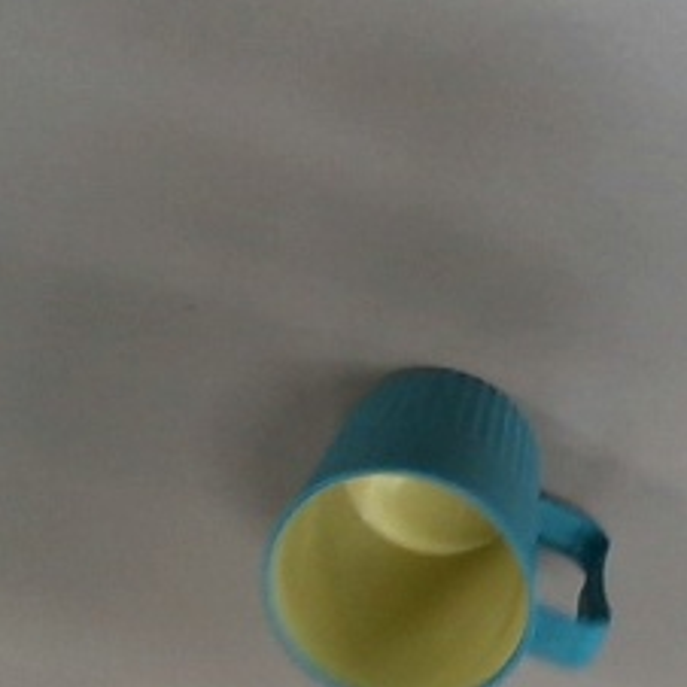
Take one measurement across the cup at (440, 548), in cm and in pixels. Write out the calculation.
Actual size ≈ 9.4 cm
Edge pixels: (289, 652), (538, 483)
Apparent size = √((538 − 289)² + (652 − 483)²) = 301 px
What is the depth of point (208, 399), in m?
0.439
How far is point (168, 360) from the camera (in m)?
0.437
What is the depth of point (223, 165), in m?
0.414
